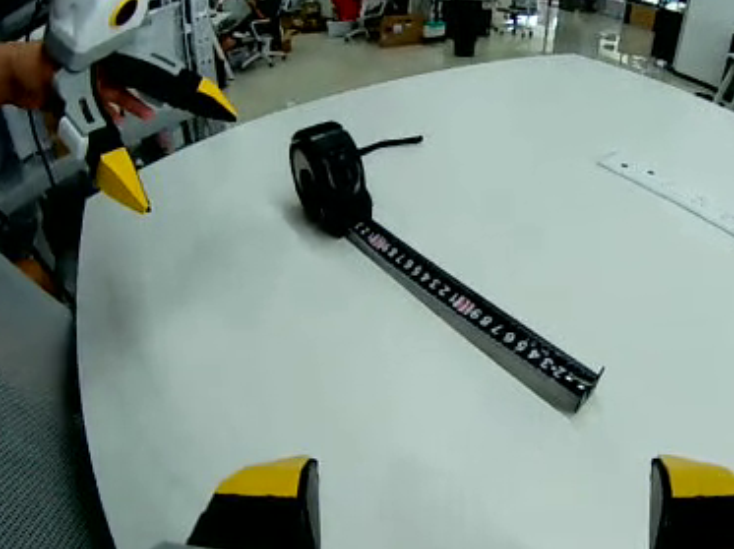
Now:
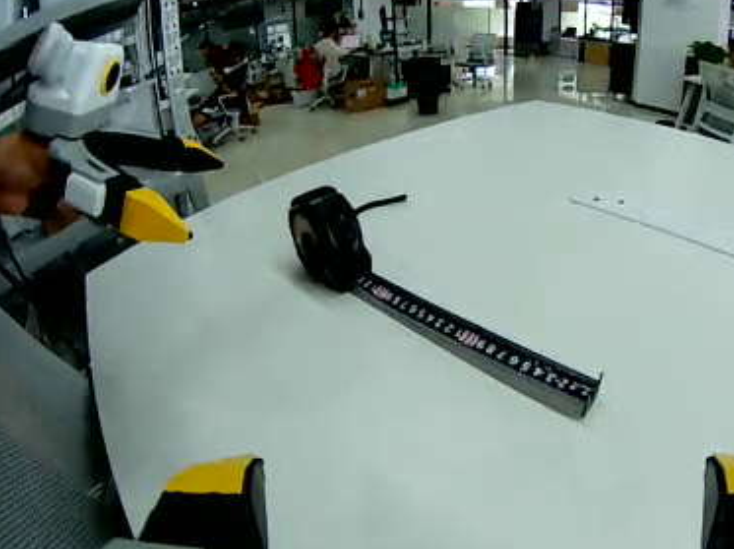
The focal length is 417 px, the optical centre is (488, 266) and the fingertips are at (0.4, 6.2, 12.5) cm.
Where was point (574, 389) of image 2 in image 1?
[570, 381]
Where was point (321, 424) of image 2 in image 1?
[295, 384]
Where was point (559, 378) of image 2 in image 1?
[556, 366]
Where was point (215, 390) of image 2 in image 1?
[193, 334]
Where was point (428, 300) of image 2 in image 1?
[424, 256]
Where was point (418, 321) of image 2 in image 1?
[412, 279]
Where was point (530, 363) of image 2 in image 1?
[526, 342]
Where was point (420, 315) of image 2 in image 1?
[415, 273]
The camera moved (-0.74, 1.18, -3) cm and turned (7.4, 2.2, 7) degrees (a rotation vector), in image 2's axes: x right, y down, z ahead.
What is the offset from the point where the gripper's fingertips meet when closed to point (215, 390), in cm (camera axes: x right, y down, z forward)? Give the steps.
Same point in image 1: (193, 334)
Lens distortion: too large to triangulate
Depth by eye ≈ 25.9 cm
Right of the camera ≈ -20.9 cm
Down from the camera ≈ 9.5 cm
Offset = (right, down, depth) - fingertips = (-20.9, 9.5, 25.9) - (0.4, 6.2, 12.5) = (-21.3, 3.3, 13.4) cm
Between the fingers? no
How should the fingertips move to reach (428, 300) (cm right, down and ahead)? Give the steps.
Same point in image 1: (424, 256)
Lens distortion: small
Without the rotation = (424, 256) rotated by (-7.4, -2.2, -7) degrees = (410, 319)
Shift in y = 319 - 300 = 19 px
Pixels from centre = 319 - 266 = 53 px
Depth = (focal length · move down - pixels from centre · move ahead) / shift = (417 · 1.18 - 53 · (-3)) / 19 = (492.06 - (-159)) / 19 = 651.06 / 19 = 34.3 cm
Right of the camera = (x - centre x) · depth / focal length = (428 - 488) · 34.3 / 417 = -4.9 cm
Down from the camera = (y - centre y) · depth / focal length = (300 - 266) · 34.3 / 417 = 2.8 cm
Offset = (right, down, depth) - fingertips = (-4.9, 2.8, 34.3) - (0.4, 6.2, 12.5) = (-5.3, -3.4, 21.8) cm
Between the fingers? no
